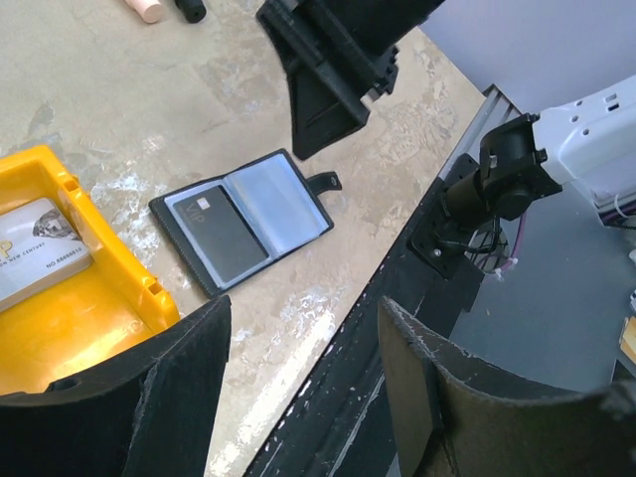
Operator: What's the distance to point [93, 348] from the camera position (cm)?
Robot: 29.2 cm
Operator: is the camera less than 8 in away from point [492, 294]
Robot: no
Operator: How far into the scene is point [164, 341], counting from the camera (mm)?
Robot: 98 mm
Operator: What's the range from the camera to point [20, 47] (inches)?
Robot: 13.6 in
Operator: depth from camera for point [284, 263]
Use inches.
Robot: 15.3 in
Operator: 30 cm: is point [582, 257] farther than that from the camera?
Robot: yes
